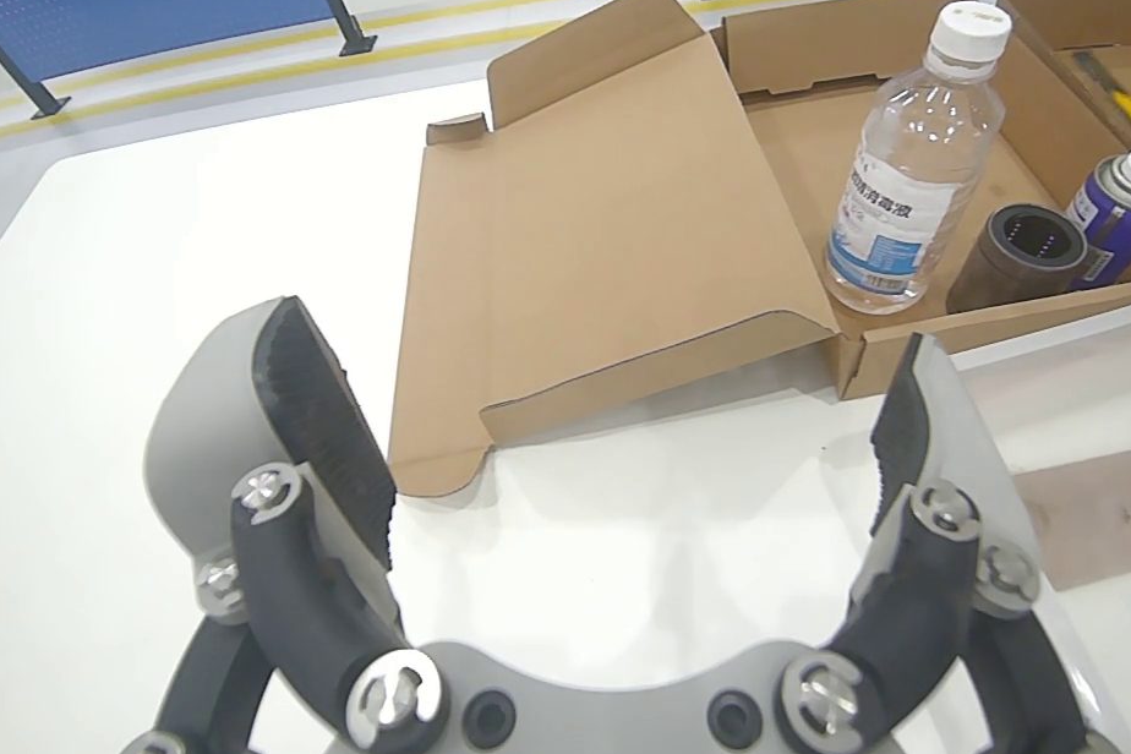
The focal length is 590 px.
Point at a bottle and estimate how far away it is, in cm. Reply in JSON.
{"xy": [911, 173], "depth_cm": 28.8}
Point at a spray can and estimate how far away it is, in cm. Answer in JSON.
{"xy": [1125, 202], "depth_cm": 28.9}
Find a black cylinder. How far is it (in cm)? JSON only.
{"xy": [1021, 251], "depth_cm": 30.6}
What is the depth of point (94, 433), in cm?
39.5
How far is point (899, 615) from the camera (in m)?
0.070
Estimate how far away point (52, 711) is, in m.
0.290
